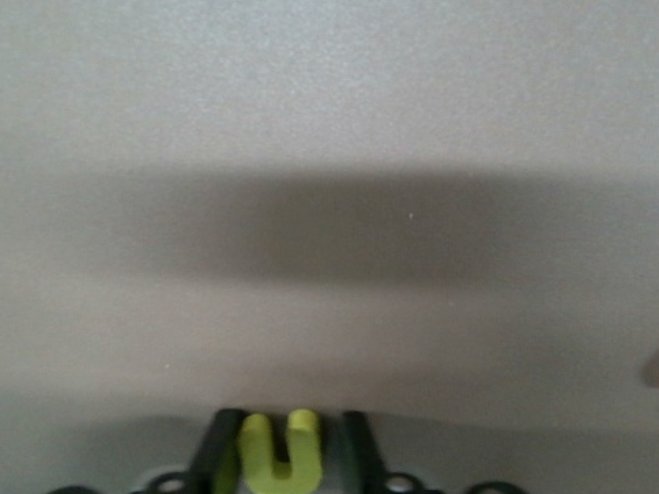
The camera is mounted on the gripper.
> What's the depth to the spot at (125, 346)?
about 0.150 metres
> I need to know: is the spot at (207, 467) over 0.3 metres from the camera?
nope
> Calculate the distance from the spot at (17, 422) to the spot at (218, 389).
about 0.063 metres
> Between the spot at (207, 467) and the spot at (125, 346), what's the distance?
about 0.043 metres
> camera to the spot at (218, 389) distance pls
about 0.152 metres
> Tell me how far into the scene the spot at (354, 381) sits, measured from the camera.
about 0.151 metres
